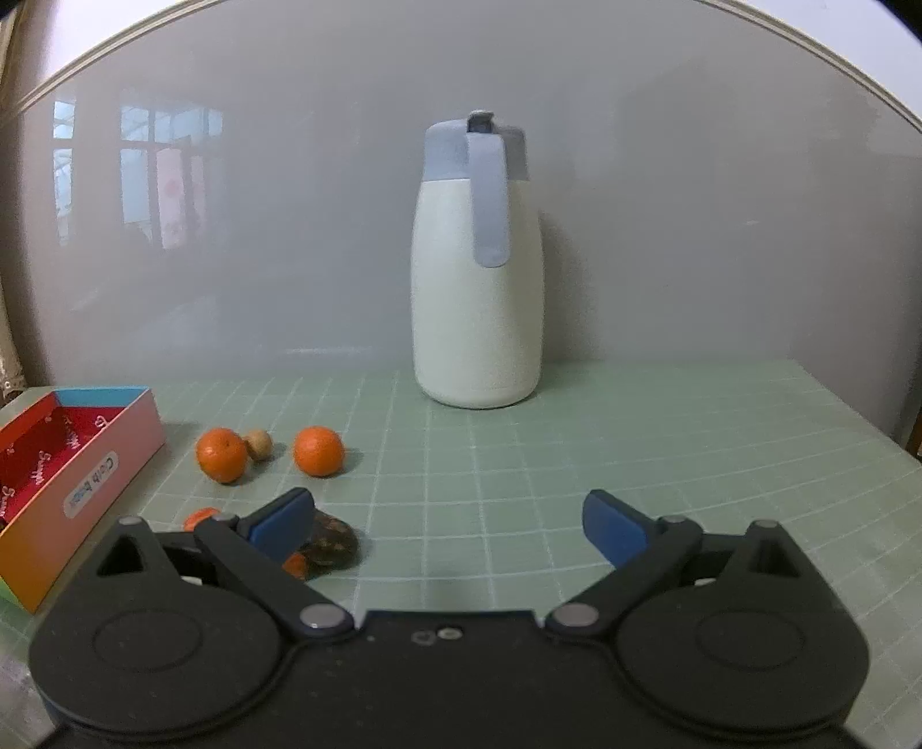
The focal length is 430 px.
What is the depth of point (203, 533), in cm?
7.6
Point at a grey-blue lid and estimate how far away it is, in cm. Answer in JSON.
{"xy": [446, 159], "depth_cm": 32.3}
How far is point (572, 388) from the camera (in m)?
0.435
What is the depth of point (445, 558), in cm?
23.6
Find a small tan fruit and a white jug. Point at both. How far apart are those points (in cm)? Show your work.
Small tan fruit: at (257, 441), depth ≈ 31.7 cm
White jug: at (497, 331), depth ≈ 36.8 cm
Offset in the image plane ≈ 21.4 cm
Depth offset = 36.8 - 31.7 = 5.1 cm
Total distance = √(offset in the image plane² + depth offset²) = √(21.4² + 5.1²) = 22.0 cm
